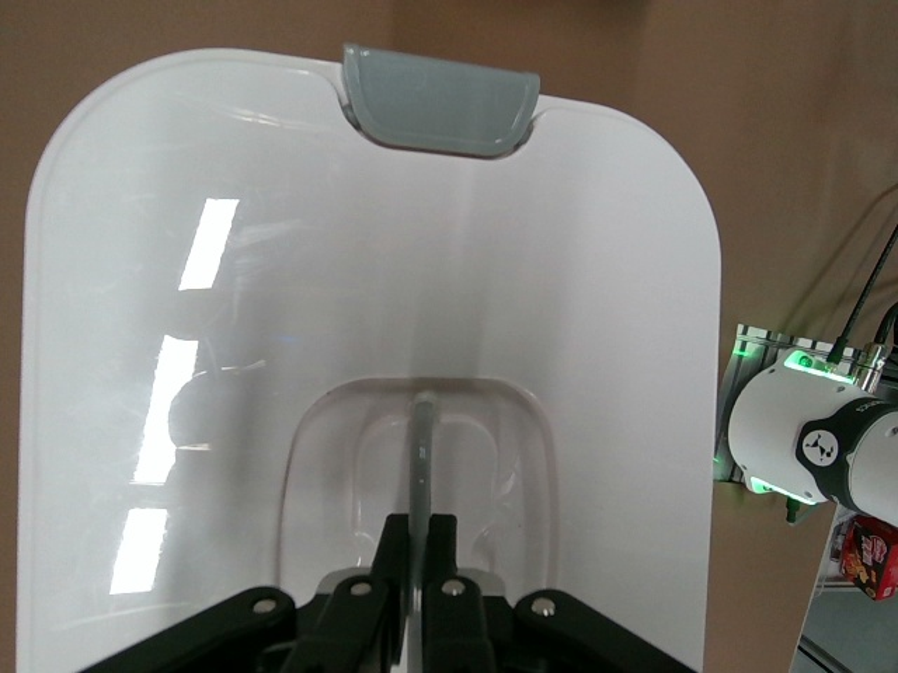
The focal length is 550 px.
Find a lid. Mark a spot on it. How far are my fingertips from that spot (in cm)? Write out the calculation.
Where the fingertips would meet: at (419, 548), depth ≈ 16.4 cm
Lid: at (282, 211), depth ≈ 17.4 cm
Forward = object depth - fingertip depth = 17.4 - 16.4 = 1.0 cm
Right of the fingertips ≈ -4.5 cm
Down from the fingertips ≈ -10.5 cm
Straight-line distance = √(forward² + right² + down²) = √(1.0² + (-4.5)² + (-10.5)²) = 11.5 cm
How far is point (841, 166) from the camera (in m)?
0.651
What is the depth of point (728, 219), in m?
0.613
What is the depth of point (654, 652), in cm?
9.5
